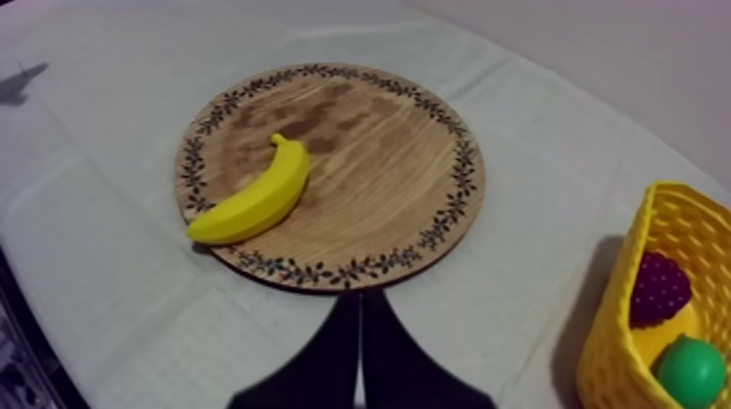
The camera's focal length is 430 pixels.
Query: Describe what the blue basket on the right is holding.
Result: The basket on the right is yellow, not blue, and it holds a dark purplish-red bumpy item and a smooth green one.
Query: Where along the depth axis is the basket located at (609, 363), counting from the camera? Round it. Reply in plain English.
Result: The camera sees the basket located at (609, 363) at a depth of 23 cm.
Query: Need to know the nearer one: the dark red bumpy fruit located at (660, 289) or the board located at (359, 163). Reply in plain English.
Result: Between the dark red bumpy fruit located at (660, 289) and the board located at (359, 163), the lens is nearest to the dark red bumpy fruit.
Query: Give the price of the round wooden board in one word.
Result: Unknown
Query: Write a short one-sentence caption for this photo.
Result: A robot gripper faces a round wooden board on a pale cloth, with fruit-like items nearby.
